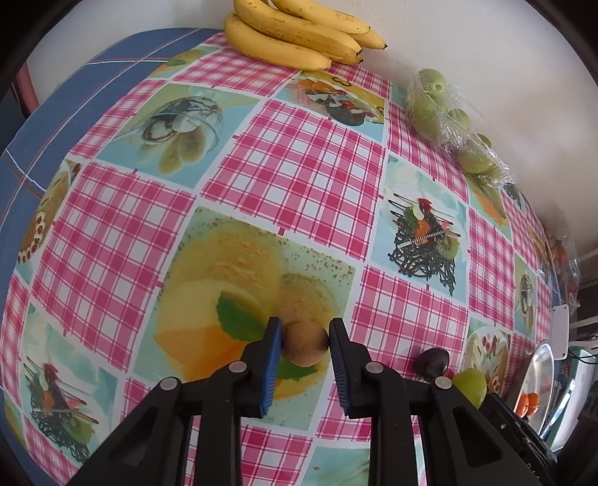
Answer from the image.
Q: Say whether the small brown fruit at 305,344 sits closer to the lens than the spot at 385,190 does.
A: yes
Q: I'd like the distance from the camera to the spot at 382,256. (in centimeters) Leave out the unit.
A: 15.9
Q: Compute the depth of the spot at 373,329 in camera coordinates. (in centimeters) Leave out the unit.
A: 14.4
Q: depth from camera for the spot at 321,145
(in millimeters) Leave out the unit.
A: 172
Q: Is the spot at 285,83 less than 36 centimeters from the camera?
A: yes
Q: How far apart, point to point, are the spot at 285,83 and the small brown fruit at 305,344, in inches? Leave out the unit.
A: 9.7
